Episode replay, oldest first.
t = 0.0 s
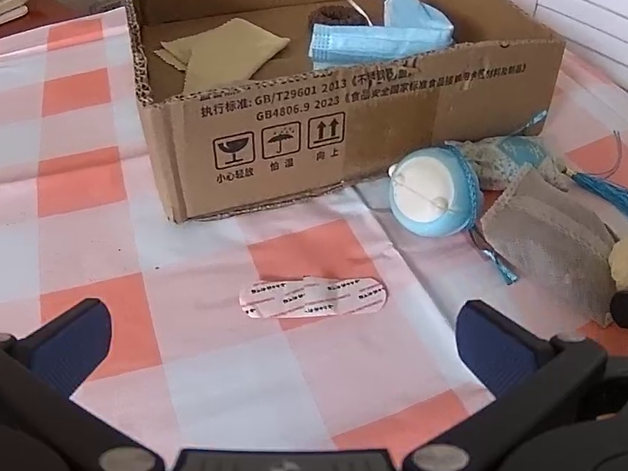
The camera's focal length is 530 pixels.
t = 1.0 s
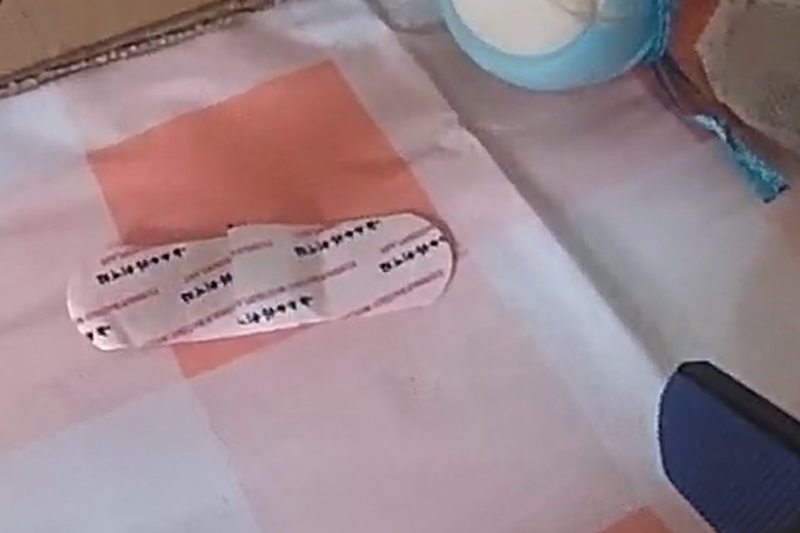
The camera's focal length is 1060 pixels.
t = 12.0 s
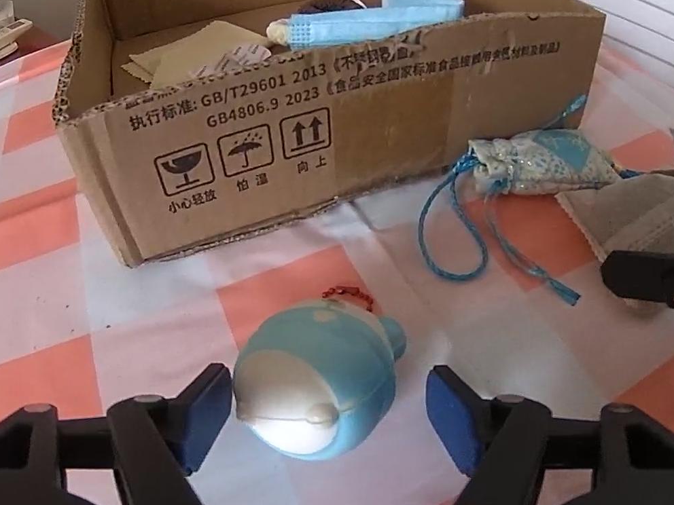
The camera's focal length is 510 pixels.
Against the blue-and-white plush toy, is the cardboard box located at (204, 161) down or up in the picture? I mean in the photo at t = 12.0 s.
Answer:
Up
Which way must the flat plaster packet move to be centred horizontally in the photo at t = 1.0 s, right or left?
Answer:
Right
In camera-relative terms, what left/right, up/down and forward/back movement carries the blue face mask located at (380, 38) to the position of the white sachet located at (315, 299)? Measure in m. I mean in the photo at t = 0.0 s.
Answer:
Left by 0.044 m, then down by 0.141 m, then back by 0.068 m
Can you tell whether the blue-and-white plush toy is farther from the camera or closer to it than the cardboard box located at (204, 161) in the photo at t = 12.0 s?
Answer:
Closer
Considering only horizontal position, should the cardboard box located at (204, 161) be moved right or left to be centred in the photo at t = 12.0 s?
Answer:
Right
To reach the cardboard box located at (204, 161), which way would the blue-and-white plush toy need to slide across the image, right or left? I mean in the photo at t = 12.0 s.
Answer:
Left
